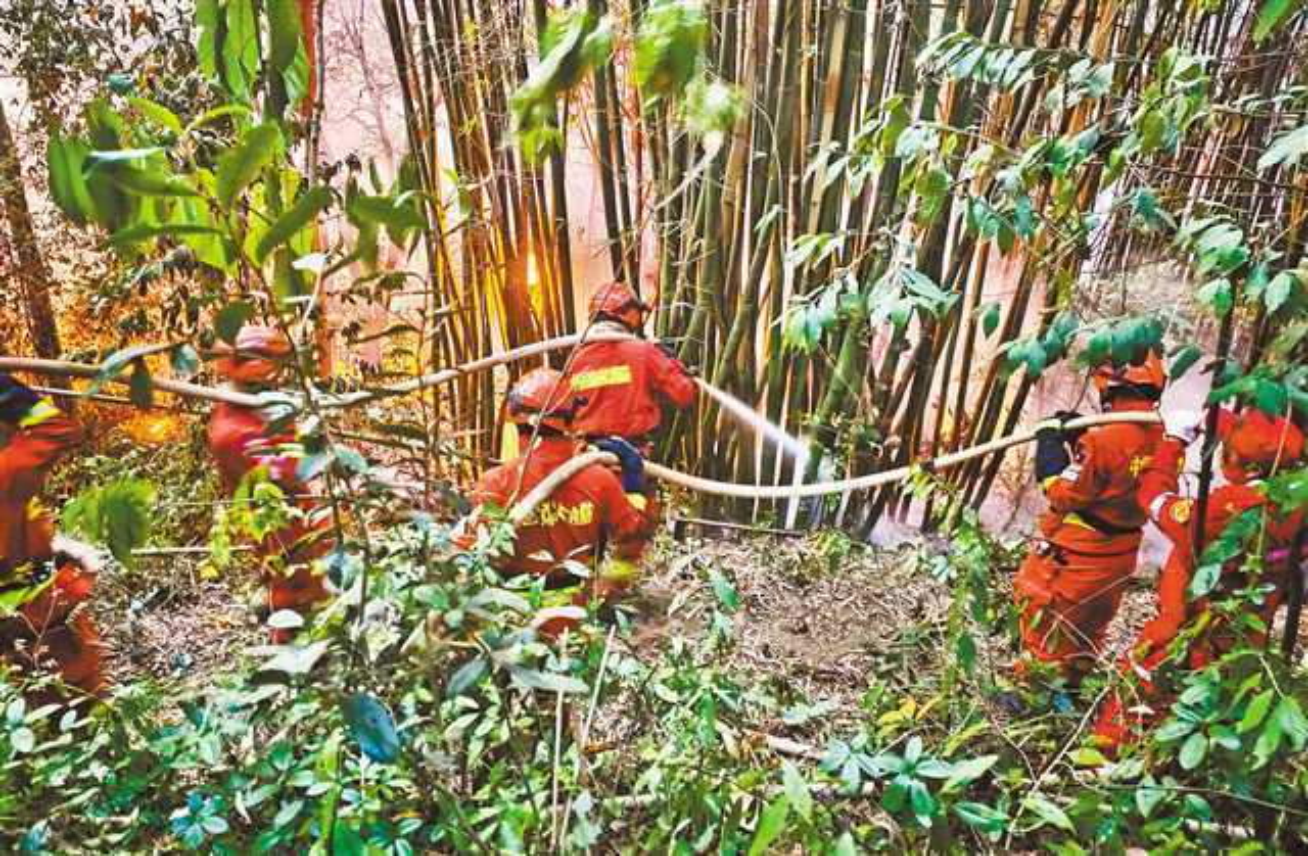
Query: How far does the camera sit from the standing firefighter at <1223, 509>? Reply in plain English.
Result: The standing firefighter at <1223, 509> sits about 4.52 m away.
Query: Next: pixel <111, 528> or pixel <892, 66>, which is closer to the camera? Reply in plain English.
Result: Pixel <111, 528> is the nearer one.
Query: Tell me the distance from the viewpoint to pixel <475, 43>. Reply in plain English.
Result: Estimated at 6.22 m.
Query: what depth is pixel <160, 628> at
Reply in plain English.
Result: Approximately 5.85 m.
